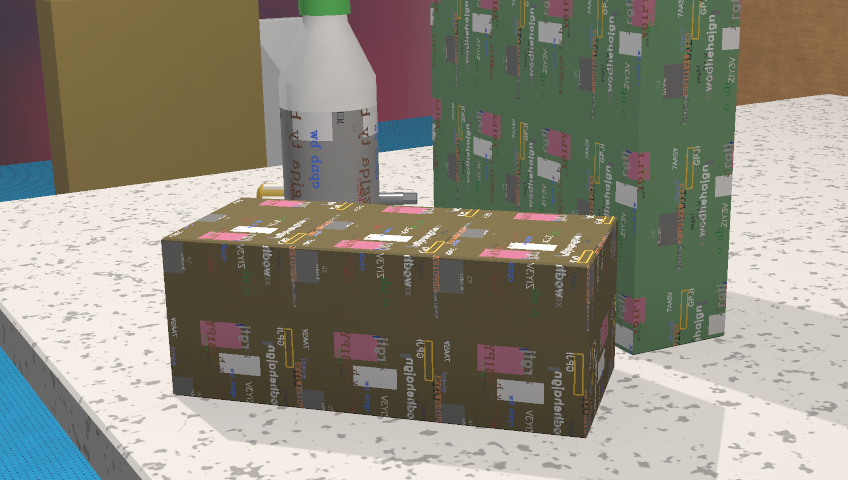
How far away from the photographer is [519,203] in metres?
0.64

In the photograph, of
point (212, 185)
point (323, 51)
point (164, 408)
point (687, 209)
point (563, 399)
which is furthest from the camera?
point (212, 185)

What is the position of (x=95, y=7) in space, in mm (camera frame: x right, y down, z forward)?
(-908, -643, 3258)

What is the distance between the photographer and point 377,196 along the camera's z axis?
708 mm

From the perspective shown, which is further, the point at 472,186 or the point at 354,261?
the point at 472,186

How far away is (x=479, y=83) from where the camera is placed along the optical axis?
2.172ft

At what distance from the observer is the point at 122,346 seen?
0.59 metres

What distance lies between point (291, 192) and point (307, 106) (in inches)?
2.14

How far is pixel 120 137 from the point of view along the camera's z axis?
3.37 meters

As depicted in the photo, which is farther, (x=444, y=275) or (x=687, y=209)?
(x=687, y=209)

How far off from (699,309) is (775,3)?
3904 millimetres

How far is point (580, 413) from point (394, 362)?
7.9 cm

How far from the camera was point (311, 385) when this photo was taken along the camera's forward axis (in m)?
0.51

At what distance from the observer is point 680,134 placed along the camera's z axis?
0.55m

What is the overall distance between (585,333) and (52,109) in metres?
3.13

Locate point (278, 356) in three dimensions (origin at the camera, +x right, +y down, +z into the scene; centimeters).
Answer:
(-6.2, 5.0, 50.6)

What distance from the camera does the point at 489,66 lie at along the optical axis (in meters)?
0.65

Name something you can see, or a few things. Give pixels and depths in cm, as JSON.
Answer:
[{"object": "box", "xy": [396, 311], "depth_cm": 48.4}]
